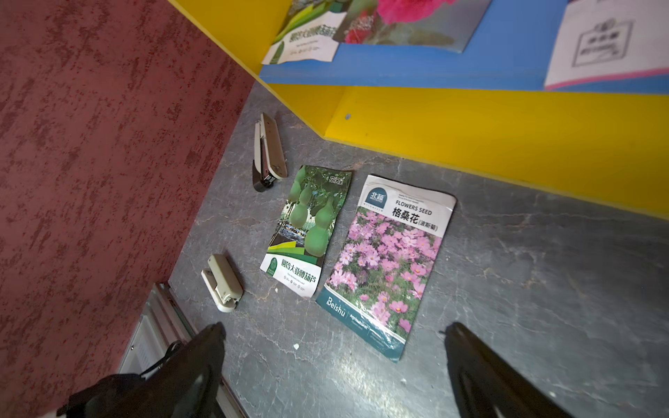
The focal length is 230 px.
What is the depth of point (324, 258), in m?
0.32
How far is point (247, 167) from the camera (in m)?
0.50
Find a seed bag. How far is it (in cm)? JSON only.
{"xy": [370, 295], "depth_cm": 26.7}
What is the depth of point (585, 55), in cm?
10.1
